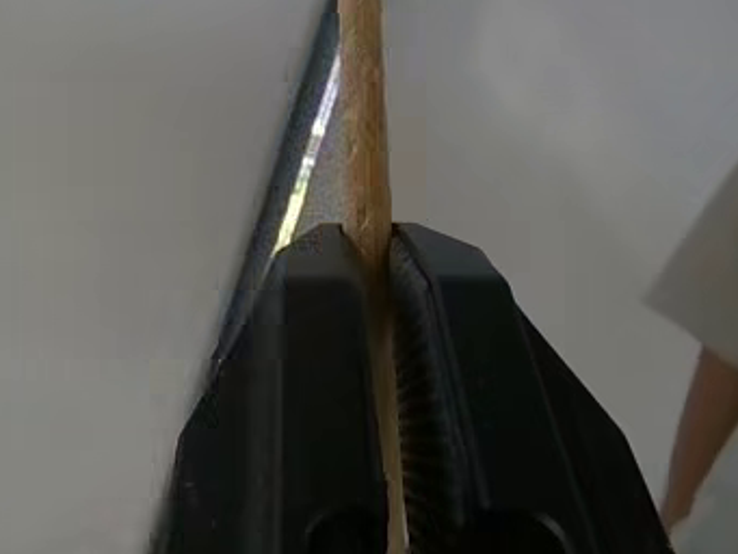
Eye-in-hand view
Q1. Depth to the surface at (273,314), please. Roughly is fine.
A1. Approximately 7 centimetres

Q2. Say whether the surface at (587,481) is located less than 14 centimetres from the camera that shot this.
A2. Yes

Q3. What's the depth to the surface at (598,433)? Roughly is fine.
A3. Approximately 7 centimetres

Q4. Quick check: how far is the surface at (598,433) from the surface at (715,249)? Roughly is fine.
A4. Approximately 86 centimetres

